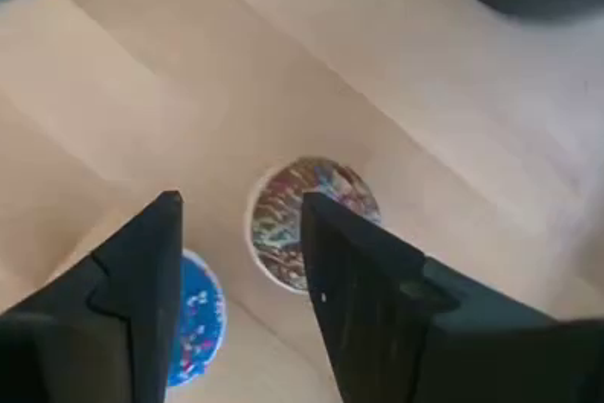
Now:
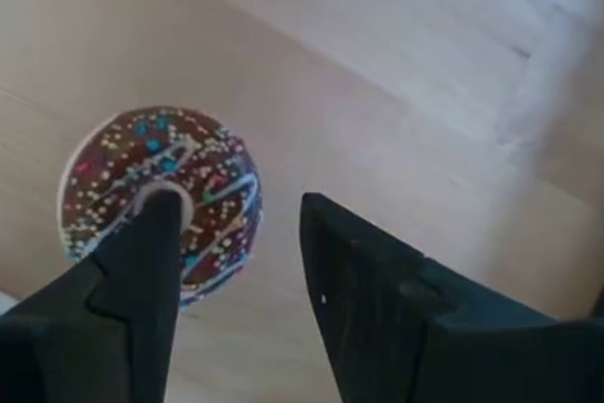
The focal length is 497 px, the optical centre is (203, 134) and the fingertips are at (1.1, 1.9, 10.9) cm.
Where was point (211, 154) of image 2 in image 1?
[356, 193]
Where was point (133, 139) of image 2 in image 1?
[310, 173]
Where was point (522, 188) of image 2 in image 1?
[564, 279]
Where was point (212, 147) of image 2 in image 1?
[358, 189]
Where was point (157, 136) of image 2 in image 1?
[326, 174]
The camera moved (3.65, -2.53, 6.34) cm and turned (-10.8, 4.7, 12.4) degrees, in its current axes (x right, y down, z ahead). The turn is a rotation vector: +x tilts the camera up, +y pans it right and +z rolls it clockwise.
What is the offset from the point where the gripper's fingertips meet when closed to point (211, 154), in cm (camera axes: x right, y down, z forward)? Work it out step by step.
Match in image 1: (356, 193)
Lens distortion: small
Corrected for the turn = (356, 193) rotated by (10.8, -4.7, -12.4) degrees = (312, 70)
Disparity in x = 312 - 211 = 101 px
Pixels from centre = 312 - 203 = 109 px
Depth = (focal length * move right - pixels from centre * move ahead) / disparity = (497 * 3.65 - 109 * 6.34) / 101 = (1814.05 - 691.06) / 101 = 1122.99 / 101 = 11.1 cm
Right of the camera = (x - centre x) * depth / focal length = (211 - 203) * 11.1 / 497 = 0.2 cm
Down from the camera = (y - centre y) * depth / focal length = (154 - 134) * 11.1 / 497 = 0.4 cm
Offset = (right, down, depth) - fingertips = (0.2, 0.4, 11.1) - (1.1, 1.9, 10.9) = (-0.9, -1.5, 0.2) cm
Would closing now pinch that exact spot? maybe
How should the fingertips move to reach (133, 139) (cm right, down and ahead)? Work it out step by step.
Match in image 1: (310, 173)
Lens distortion: small
Corrected for the turn = (310, 173) rotated by (10.8, -4.7, -12.4) degrees = (264, 60)
Disparity in x = 264 - 133 = 131 px
Pixels from centre = 264 - 203 = 61 px
Depth = (focal length * move right - pixels from centre * move ahead) / disparity = (497 * 3.65 - 61 * 6.34) / 131 = (1814.05 - 386.74) / 131 = 1427.31 / 131 = 10.9 cm
Right of the camera = (x - centre x) * depth / focal length = (133 - 203) * 10.9 / 497 = -1.5 cm
Down from the camera = (y - centre y) * depth / focal length = (139 - 134) * 10.9 / 497 = 0.1 cm
Offset = (right, down, depth) - fingertips = (-1.5, 0.1, 10.9) - (1.1, 1.9, 10.9) = (-2.6, -1.8, 0.0) cm
Would closing now pinch that exact spot? maybe
